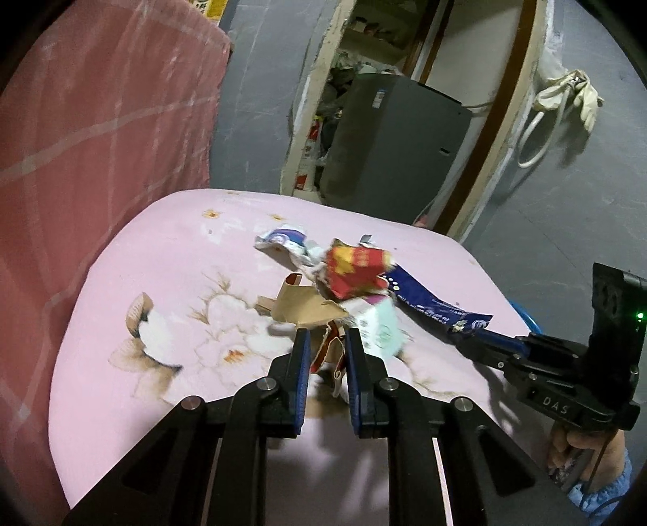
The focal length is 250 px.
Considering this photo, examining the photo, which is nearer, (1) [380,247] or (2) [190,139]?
(1) [380,247]

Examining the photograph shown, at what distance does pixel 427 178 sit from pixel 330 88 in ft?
2.756

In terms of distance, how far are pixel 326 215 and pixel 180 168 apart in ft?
0.852

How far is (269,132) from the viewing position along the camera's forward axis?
1.818 feet

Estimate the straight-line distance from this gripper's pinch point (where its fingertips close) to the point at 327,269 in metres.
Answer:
0.061

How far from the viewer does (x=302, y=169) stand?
1.486 metres

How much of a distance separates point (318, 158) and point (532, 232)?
130.5 cm

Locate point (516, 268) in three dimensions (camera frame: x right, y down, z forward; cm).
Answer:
(72.9, -1.5, 74.0)

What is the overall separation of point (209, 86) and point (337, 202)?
1.010 metres

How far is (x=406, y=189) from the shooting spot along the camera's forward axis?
1.143 meters

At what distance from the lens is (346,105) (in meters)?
1.191

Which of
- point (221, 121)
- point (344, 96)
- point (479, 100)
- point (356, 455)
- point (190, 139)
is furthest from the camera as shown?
point (344, 96)

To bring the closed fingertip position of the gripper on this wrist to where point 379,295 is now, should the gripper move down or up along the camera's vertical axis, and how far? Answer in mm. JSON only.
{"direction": "up", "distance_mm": 19}

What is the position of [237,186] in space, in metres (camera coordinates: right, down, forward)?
(-0.243, -0.240, 0.634)

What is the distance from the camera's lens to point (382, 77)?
845 mm

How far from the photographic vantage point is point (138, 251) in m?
0.156

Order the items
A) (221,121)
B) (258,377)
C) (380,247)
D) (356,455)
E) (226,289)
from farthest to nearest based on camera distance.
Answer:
(221,121) → (380,247) → (226,289) → (258,377) → (356,455)

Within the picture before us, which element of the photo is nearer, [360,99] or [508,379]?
[508,379]

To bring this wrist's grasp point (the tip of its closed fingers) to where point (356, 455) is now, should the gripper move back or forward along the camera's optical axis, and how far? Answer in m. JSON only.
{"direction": "back", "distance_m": 0.034}

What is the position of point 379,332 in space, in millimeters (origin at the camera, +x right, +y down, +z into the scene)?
(33, 37, 146)

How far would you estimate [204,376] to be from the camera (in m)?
0.108

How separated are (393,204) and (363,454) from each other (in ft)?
4.024

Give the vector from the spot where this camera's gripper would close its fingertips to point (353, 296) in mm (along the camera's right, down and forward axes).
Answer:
(21, -17, 47)

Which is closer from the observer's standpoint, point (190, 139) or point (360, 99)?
point (190, 139)

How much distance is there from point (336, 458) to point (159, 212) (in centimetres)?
25.1

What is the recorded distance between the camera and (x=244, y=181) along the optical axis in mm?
630

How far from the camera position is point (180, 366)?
4.21 inches
